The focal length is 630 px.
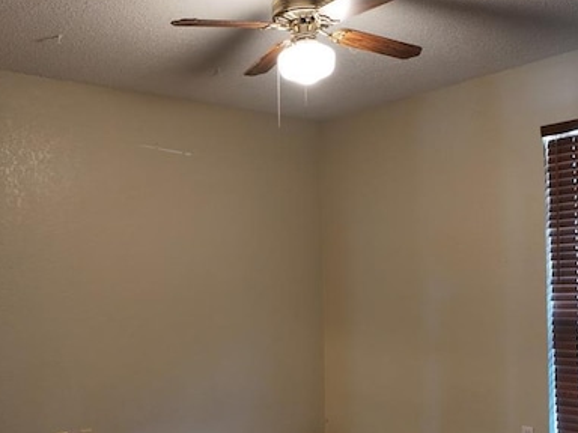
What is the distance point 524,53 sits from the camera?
354 centimetres

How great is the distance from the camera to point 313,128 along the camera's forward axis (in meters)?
4.97

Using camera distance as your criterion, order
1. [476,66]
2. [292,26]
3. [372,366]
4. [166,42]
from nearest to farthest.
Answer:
[292,26], [166,42], [476,66], [372,366]

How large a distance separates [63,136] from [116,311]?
3.59 feet

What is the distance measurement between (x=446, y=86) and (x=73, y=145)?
233cm

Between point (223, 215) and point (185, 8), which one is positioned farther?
point (223, 215)

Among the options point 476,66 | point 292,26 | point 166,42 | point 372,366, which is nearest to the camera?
point 292,26

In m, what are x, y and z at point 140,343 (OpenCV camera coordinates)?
(-0.93, 0.80, 3.84)

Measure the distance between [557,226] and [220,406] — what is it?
2.38m

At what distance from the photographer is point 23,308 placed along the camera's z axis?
3.43 meters

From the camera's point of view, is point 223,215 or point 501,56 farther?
point 223,215

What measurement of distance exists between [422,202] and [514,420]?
1470 millimetres

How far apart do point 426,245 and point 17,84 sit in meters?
2.69

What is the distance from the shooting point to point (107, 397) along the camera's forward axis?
3.67 metres

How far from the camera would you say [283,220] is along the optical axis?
4694 mm

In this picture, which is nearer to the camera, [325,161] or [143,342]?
[143,342]

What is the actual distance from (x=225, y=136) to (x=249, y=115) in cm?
27

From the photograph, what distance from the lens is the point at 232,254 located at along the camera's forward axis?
14.3 feet

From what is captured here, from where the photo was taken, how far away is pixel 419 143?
428cm

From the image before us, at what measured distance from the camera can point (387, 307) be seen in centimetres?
440

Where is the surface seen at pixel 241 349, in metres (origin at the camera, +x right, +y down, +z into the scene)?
(-0.33, 0.93, 4.33)

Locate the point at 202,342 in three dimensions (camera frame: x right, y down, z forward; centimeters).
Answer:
(-58, 84, 413)

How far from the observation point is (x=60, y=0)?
2.67 m
